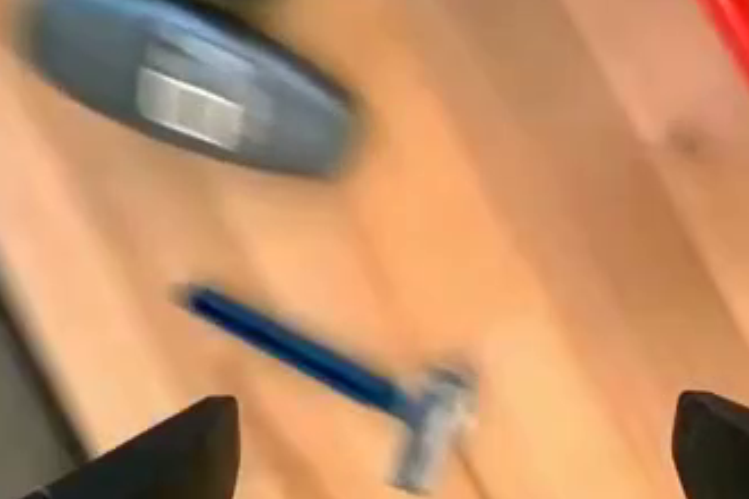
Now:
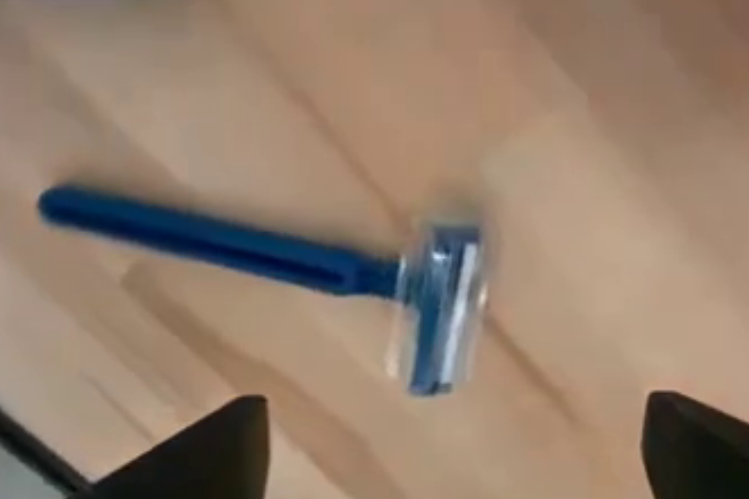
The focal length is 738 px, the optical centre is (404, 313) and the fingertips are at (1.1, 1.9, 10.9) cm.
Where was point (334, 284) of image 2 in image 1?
[357, 392]
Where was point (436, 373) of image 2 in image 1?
[414, 477]
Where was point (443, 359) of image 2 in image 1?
[418, 467]
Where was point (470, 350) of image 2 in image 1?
[445, 470]
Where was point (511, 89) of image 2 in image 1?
[505, 294]
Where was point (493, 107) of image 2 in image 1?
[492, 301]
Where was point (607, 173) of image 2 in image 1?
[559, 362]
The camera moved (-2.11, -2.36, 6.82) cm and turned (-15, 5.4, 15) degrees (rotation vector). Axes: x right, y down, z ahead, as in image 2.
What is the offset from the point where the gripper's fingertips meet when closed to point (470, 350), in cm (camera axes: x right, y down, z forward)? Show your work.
Match in image 1: (445, 470)
Lens distortion: small
With the camera's turn undone = (445, 470) rotated by (15, -5.4, -15) degrees = (389, 270)
Shift in x = 389 - 470 = -81 px
Pixels from centre = 389 - 404 = -15 px
Depth = (focal length * move right - pixels from centre * move ahead) / shift = (738 * (-2.11) - (-15) * 6.82) / (-81) = (-1557.18 - (-102.3)) / (-81) = -1454.88 / (-81) = 18.0 cm
Right of the camera = (x - centre x) * depth / focal length = (470 - 404) * 18.0 / 738 = 1.6 cm
Down from the camera = (y - centre y) * depth / focal length = (350 - 313) * 18.0 / 738 = 0.9 cm
Offset = (right, down, depth) - fingertips = (1.6, 0.9, 18.0) - (1.1, 1.9, 10.9) = (0.5, -1.0, 7.1) cm
Between the fingers? no
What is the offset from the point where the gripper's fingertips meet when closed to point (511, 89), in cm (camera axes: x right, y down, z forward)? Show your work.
Match in image 1: (505, 294)
Lens distortion: small
With the camera's turn undone = (505, 294) rotated by (15, -5.4, -15) degrees = (404, 80)
Shift in x = 404 - 511 = -107 px
Pixels from centre = 404 - 404 = 0 px
Depth = (focal length * move right - pixels from centre * move ahead) / shift = (738 * (-2.11) - 0 * 6.82) / (-107) = (-1557.18 - 0) / (-107) = -1557.18 / (-107) = 14.6 cm
Right of the camera = (x - centre x) * depth / focal length = (511 - 404) * 14.6 / 738 = 2.1 cm
Down from the camera = (y - centre y) * depth / focal length = (89 - 313) * 14.6 / 738 = -4.4 cm
Offset = (right, down, depth) - fingertips = (2.1, -4.4, 14.6) - (1.1, 1.9, 10.9) = (1.0, -6.3, 3.7) cm
Between the fingers? no
